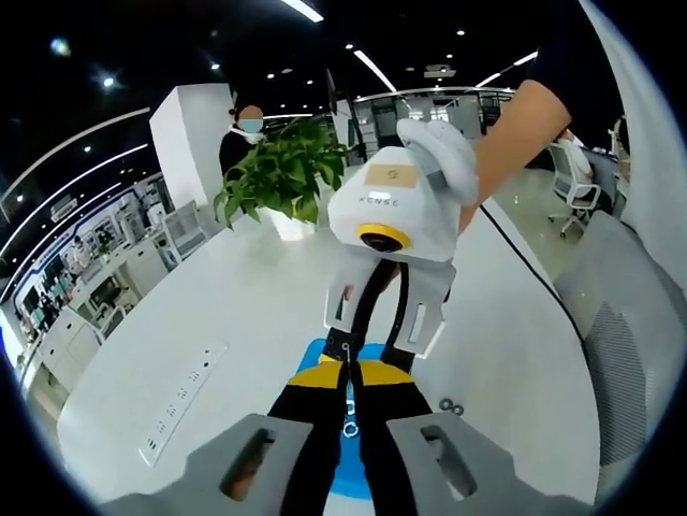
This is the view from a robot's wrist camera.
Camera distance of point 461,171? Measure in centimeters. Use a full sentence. The depth of point 461,171 is 9.1 cm.
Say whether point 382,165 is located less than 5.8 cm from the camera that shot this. No.
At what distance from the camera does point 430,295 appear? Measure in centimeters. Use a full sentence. In this image, the depth of point 430,295 is roughly 14.2 cm.
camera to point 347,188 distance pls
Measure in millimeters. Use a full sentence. Point 347,188 sits 105 mm from the camera.
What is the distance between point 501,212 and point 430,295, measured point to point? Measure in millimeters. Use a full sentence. The 3D distance between point 501,212 and point 430,295 comes to 579 mm.
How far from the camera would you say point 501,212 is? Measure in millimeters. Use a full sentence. The camera sees point 501,212 at a depth of 539 mm.
